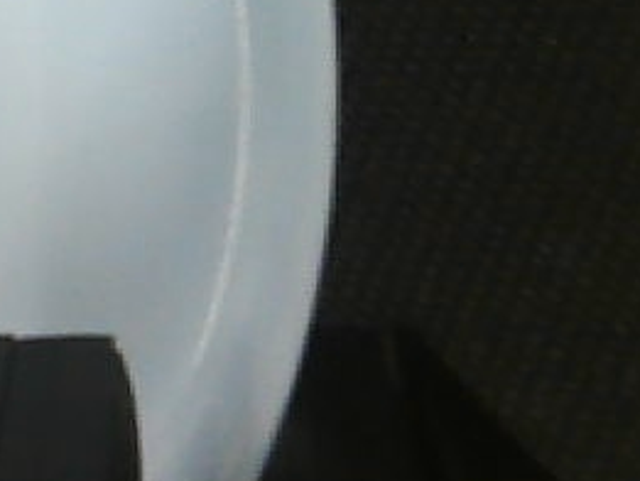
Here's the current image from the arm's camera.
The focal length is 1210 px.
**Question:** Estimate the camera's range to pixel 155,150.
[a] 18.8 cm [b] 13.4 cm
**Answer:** b

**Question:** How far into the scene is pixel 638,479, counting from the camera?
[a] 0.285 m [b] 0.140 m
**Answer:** b

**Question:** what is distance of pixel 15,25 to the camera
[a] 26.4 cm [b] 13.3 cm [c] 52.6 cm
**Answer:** b

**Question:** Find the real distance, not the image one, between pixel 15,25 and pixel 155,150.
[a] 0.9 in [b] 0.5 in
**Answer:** a

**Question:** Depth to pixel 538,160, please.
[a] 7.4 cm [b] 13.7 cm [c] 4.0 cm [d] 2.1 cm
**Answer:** b

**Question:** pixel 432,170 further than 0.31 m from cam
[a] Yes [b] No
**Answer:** b

